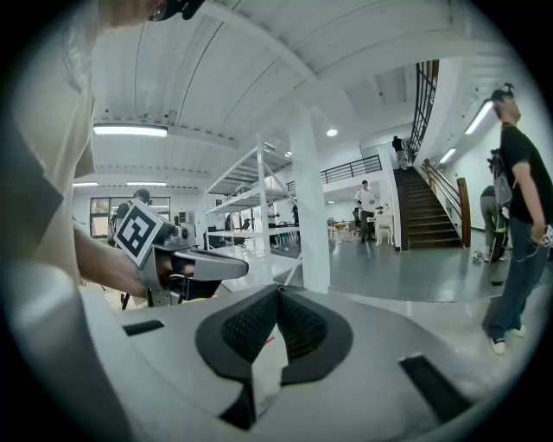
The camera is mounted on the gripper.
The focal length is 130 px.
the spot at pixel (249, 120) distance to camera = 1.93 m
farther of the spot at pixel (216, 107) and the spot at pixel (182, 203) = the spot at pixel (182, 203)
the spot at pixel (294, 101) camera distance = 1.41 m
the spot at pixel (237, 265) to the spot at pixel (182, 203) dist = 5.64 m
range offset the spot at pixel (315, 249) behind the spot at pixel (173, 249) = 1.15 m
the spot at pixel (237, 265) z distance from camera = 0.18 m
